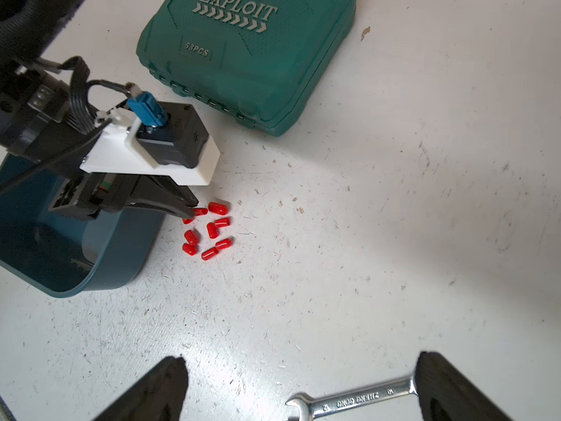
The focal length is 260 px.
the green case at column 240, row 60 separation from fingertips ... 301 mm
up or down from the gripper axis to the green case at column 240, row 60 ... up
